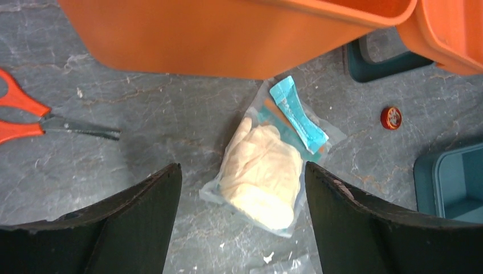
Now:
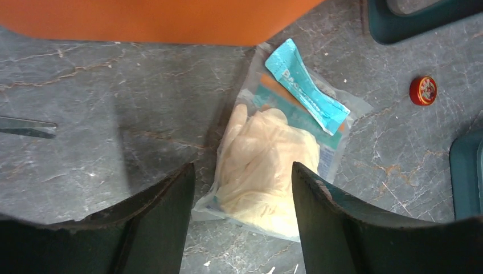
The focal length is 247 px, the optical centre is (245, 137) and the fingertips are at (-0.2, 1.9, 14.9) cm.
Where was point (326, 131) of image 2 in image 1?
[309, 150]
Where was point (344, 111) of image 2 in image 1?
[324, 137]
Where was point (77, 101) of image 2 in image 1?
[136, 114]
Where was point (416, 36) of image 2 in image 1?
[385, 77]
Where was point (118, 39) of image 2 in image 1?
[168, 71]
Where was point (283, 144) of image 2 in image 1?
[275, 153]
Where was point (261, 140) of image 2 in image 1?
[259, 147]
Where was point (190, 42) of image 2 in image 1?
[218, 75]
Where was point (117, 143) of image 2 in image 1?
[162, 146]
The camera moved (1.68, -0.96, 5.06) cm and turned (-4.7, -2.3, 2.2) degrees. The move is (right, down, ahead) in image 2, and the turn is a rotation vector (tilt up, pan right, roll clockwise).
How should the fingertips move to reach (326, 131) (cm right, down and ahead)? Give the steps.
Same point in image 1: (309, 150)
Lens distortion: small
Corrected for the turn = (309, 150) rotated by (4.7, 2.3, -2.2) degrees = (320, 127)
Shift in x = 320 - 326 = -6 px, too small to triangulate
Depth by eye ~ 18.2 cm
Right of the camera = (x - centre x) * depth / focal length = (326 - 245) * 18.2 / 247 = 6.0 cm
Down from the camera = (y - centre y) * depth / focal length = (131 - 137) * 18.2 / 247 = -0.4 cm
From the fingertips = (right, down, depth) - fingertips = (6.0, -0.4, 18.2) - (-0.2, 1.9, 14.9) = (6.2, -2.3, 3.3) cm
Between the fingers? no
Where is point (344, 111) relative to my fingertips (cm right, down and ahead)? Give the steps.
Same point in image 1: (324, 137)
Lens distortion: small
Corrected for the turn = (324, 137) rotated by (4.7, 2.3, -2.2) degrees = (335, 113)
Shift in x = 335 - 344 = -9 px, too small to triangulate
Depth by eye ~ 18.1 cm
Right of the camera = (x - centre x) * depth / focal length = (344 - 245) * 18.1 / 247 = 7.3 cm
Down from the camera = (y - centre y) * depth / focal length = (111 - 137) * 18.1 / 247 = -1.9 cm
From the fingertips = (right, down, depth) - fingertips = (7.3, -1.9, 18.1) - (-0.2, 1.9, 14.9) = (7.5, -3.8, 3.2) cm
Between the fingers? no
